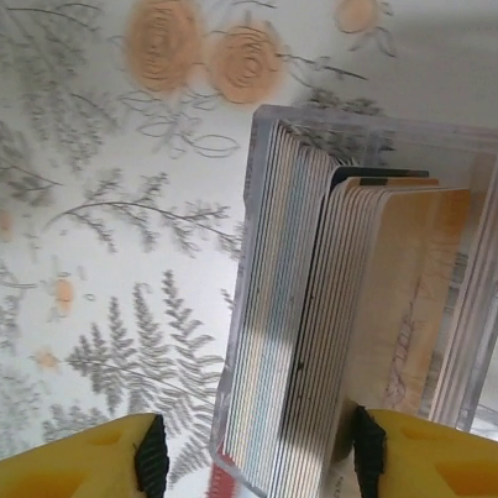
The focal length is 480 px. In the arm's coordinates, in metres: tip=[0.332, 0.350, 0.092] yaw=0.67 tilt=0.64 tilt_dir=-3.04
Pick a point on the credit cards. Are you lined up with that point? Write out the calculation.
Credit cards: at (312, 298)
Where the gripper would land if lowered vertically: (267, 427)
Error right in the image ~ 0.009 m
Error up in the image ~ 0.027 m
Image right, in the arm's axes = (cos(yaw), sin(yaw)) = (cos(0.67), sin(0.67)) = (0.784, 0.621)
Image up, in the arm's axes = (-sin(yaw), cos(yaw)) = (-0.621, 0.784)
Move = error right * image right + error up * image up = 0.009 * (0.784, 0.621) + 0.027 * (-0.621, 0.784) = (-0.010, 0.027) m
Target = tip + move = (0.332, 0.350) + (-0.010, 0.027) = (0.322, 0.377) m
Distance to move = sqrt((-0.010)**2 + 0.027**2) = 0.029 m
Lined up (within 0.02 m)? 0.029 >= 0.02, so no
